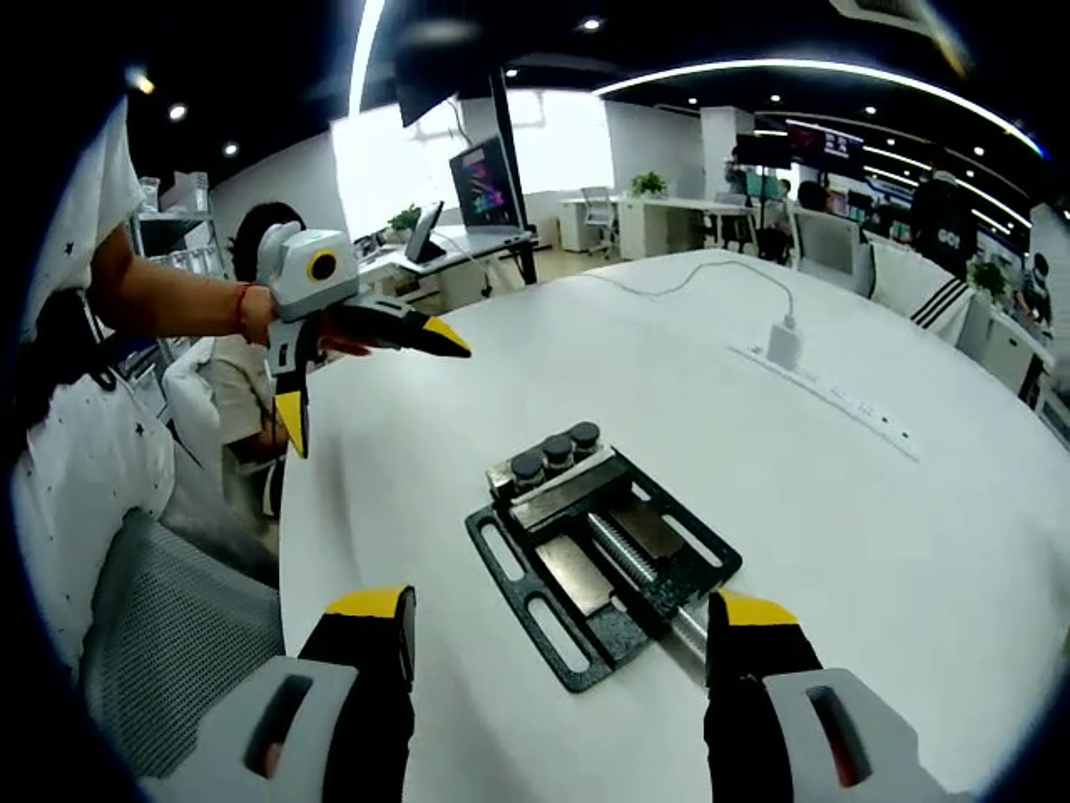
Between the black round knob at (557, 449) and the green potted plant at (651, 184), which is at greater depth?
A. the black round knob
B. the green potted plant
B
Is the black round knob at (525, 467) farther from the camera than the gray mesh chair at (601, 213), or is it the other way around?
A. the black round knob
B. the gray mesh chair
B
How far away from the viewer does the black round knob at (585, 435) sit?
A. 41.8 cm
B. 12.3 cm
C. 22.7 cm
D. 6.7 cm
C
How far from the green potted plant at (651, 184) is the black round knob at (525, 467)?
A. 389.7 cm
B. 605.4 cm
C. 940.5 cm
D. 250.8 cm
A
